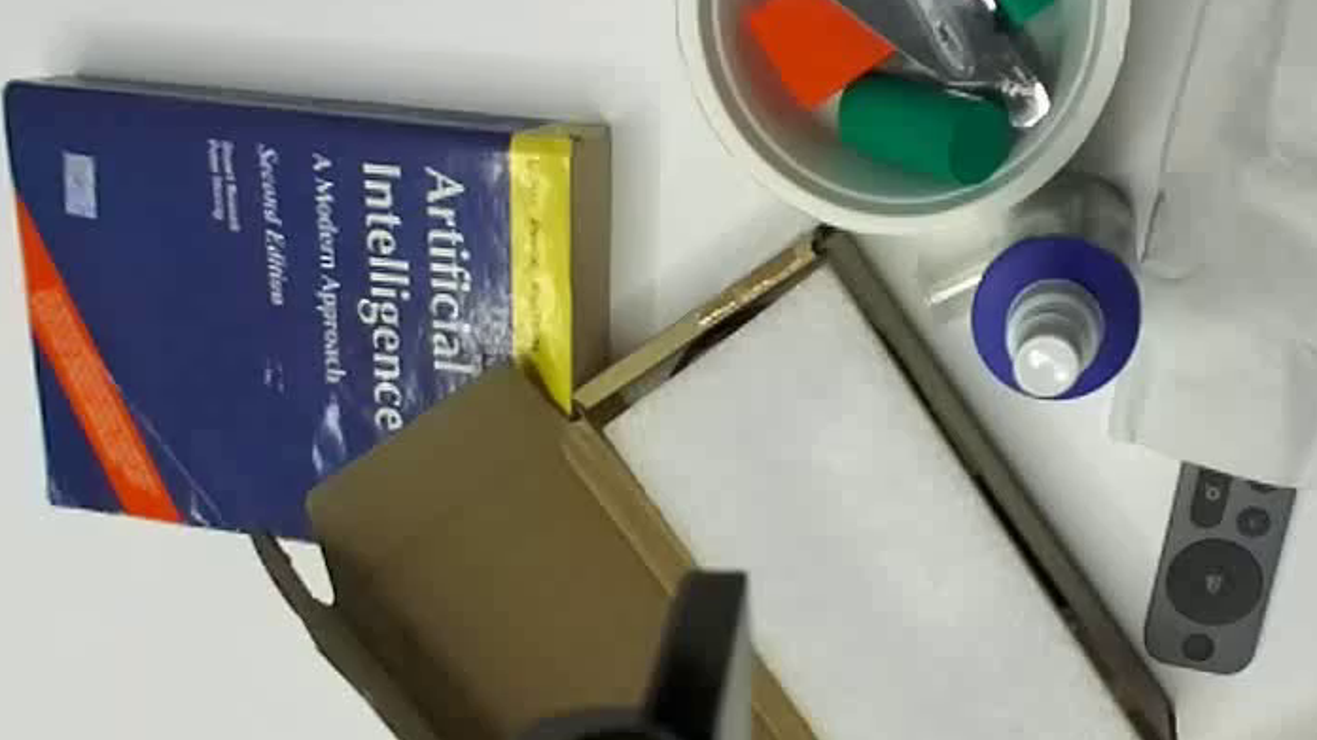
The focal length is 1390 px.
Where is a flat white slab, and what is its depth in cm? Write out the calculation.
Pixel: (871, 555)
Edge pixels: (768, 665), (990, 511)
Size in pixels = sqrt((990 - 768)^2 + (665 - 511)^2) = 270 px
Actual size: about 11.5 cm
Distance = focal length * actual size / size in pixels = 1390 * 11.5 / 270 = 59.2 cm
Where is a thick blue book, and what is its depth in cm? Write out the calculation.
Pixel: (237, 279)
Edge pixels: (28, 294), (604, 345)
Size in pixels = sqrt((604 - 28)^2 + (345 - 294)^2) = 578 px
Actual size: about 24.8 cm
Distance = focal length * actual size / size in pixels = 1390 * 24.8 / 578 = 59.6 cm
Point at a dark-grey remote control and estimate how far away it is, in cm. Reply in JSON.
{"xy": [1219, 574], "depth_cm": 57.0}
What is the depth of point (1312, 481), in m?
0.547
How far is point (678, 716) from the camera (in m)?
0.126
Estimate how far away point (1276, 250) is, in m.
0.522
